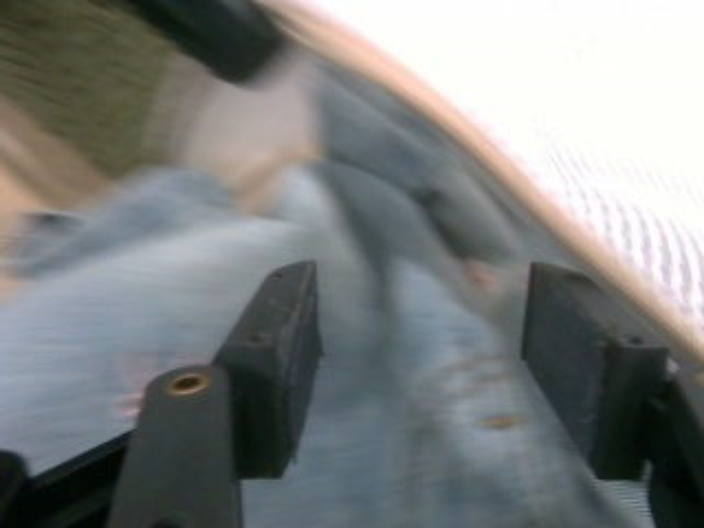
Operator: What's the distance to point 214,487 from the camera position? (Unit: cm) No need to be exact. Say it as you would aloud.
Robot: five centimetres
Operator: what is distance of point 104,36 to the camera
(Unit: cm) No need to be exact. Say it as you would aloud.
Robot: twenty-one centimetres
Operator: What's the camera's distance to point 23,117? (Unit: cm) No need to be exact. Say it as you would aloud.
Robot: thirty-one centimetres
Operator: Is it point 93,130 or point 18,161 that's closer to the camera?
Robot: point 93,130
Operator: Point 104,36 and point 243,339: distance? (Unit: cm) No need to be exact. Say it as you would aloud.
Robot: twenty centimetres
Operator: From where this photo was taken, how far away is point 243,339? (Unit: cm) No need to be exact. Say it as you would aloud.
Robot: seven centimetres
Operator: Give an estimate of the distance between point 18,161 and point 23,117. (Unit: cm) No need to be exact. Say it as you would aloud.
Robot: four centimetres
